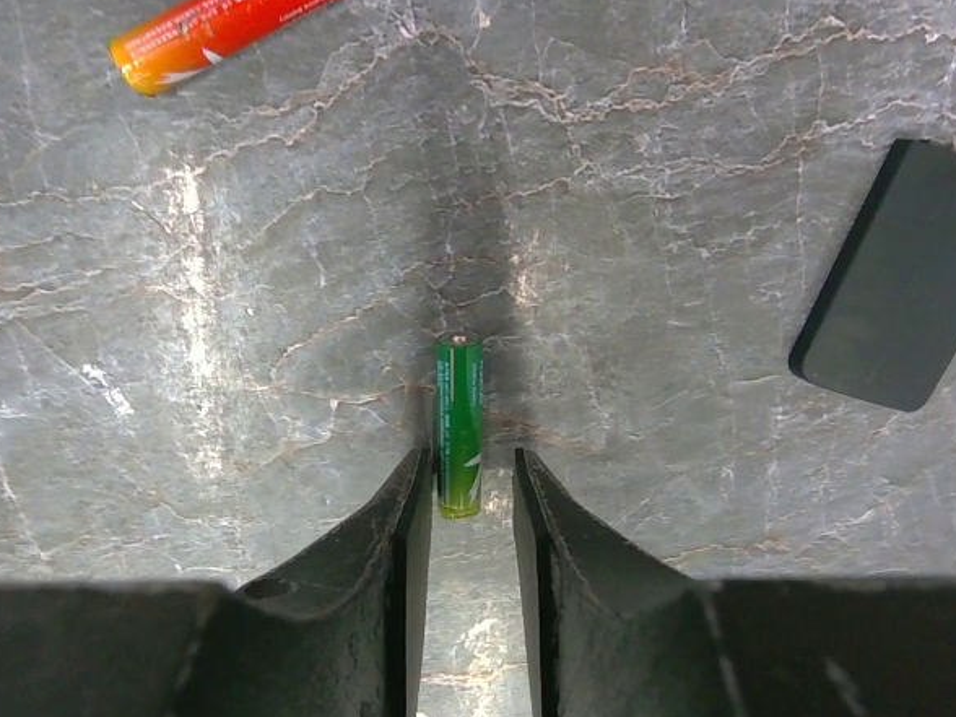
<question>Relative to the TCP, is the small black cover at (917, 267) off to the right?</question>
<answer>yes</answer>
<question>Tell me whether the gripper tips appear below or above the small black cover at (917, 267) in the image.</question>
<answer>below</answer>
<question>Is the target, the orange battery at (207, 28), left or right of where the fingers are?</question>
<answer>left</answer>
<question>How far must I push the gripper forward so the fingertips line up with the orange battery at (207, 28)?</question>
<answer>3.6 centimetres</answer>
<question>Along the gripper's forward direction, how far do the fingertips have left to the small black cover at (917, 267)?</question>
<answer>2.9 centimetres</answer>
